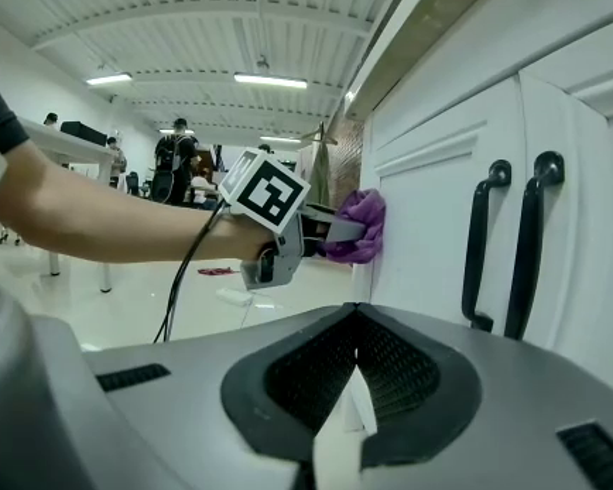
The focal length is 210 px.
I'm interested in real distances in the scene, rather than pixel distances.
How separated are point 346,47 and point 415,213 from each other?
330.6cm

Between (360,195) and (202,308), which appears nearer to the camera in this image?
(360,195)

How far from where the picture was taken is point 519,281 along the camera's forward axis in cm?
7.1

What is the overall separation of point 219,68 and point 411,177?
4435 millimetres

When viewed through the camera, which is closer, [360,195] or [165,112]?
[360,195]

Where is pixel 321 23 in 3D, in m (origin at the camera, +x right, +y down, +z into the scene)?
(0.018, -2.473, 1.646)

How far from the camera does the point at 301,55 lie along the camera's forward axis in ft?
8.190

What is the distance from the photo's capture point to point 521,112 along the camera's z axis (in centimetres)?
7.1

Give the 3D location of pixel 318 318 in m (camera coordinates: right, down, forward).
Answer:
(0.005, 0.034, 0.099)

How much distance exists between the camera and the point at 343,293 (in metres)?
1.432

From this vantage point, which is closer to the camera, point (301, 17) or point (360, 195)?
point (360, 195)

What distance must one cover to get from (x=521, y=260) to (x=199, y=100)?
573.5 centimetres

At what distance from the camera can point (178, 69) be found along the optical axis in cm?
303.5

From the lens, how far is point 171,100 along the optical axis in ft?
13.424

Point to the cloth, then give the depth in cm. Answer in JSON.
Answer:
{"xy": [372, 208], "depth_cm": 29.1}

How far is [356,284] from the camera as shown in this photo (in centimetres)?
41.4

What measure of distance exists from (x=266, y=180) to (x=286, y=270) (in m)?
0.121

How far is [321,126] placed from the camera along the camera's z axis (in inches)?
83.97
